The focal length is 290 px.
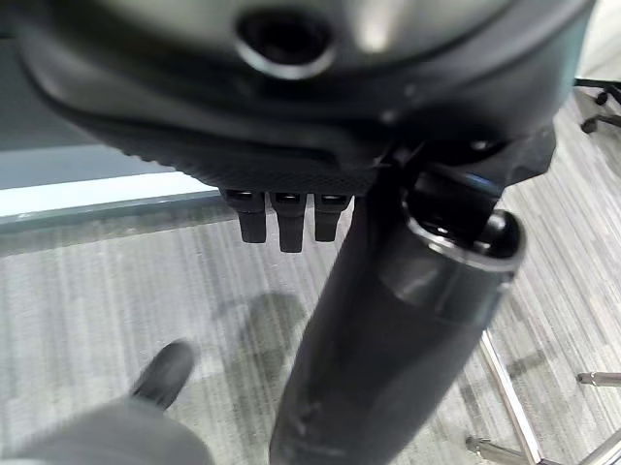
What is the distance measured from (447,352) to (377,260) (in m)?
0.03

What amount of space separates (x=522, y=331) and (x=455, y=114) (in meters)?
0.95

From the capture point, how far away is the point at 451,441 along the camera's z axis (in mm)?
643

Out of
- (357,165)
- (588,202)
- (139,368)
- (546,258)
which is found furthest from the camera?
(588,202)

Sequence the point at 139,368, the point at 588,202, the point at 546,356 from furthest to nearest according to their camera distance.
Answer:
the point at 588,202
the point at 546,356
the point at 139,368

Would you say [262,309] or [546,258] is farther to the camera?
[546,258]

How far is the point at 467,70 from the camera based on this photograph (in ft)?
0.15

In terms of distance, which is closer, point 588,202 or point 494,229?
point 494,229

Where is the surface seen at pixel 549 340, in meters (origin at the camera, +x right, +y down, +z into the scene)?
(0.629, 0.270, 0.825)

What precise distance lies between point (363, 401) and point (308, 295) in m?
0.60

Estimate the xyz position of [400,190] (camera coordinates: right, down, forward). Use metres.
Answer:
(0.016, -0.012, 0.064)

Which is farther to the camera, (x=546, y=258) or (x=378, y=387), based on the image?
(x=546, y=258)

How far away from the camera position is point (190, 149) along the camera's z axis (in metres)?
0.06

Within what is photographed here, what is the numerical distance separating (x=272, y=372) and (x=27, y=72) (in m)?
0.61

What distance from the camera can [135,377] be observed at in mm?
522

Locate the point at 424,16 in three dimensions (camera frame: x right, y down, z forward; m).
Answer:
(0.013, -0.031, 0.040)

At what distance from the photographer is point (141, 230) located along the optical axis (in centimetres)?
60.5

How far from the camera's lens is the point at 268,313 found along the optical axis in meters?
0.62

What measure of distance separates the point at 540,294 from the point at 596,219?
1.602 ft

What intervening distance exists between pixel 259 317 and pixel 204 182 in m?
0.57

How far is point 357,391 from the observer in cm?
7.2

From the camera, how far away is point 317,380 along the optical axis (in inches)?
3.04

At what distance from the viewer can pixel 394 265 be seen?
0.209 ft
